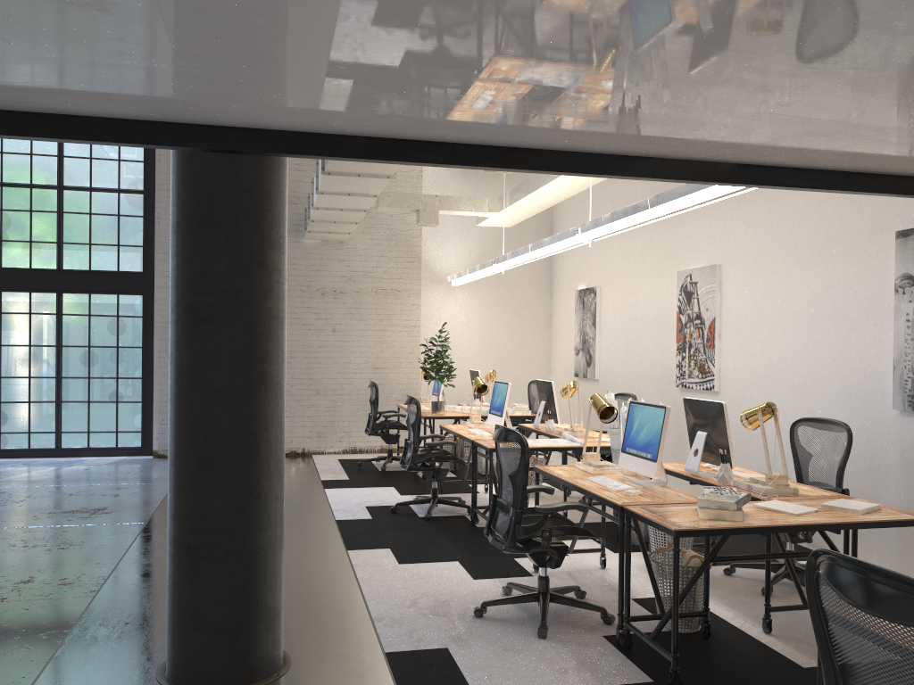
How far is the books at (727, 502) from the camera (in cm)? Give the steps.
Edges: (696, 500), (750, 500)
Real size ≈ 25.9 cm
Size in pixels = 750 - 696 = 54 px
Focal length ≈ 790 px
Distance = focal length × real size / size in pixels = 790 × 25.9 / 54 = 378.9 cm
